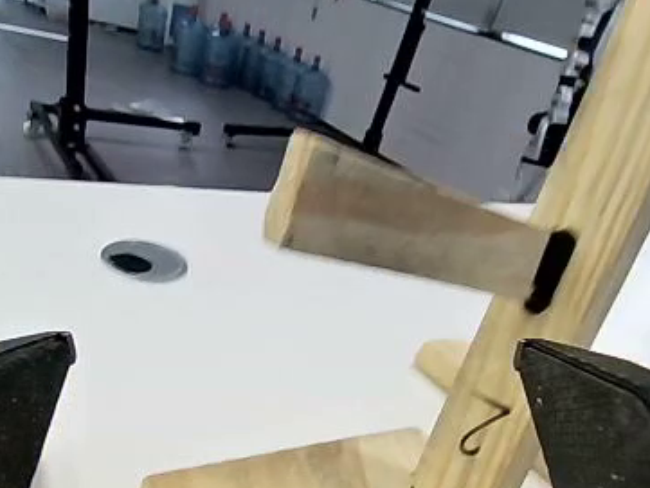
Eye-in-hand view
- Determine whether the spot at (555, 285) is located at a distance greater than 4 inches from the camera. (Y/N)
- Y.
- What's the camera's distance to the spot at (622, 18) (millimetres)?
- Approximately 186 millimetres.
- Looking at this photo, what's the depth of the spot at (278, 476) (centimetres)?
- Approximately 20.4 centimetres.
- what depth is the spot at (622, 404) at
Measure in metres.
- Approximately 0.069 metres.
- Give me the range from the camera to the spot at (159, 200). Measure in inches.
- Approximately 18.9 inches.
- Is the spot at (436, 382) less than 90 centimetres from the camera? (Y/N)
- Y.
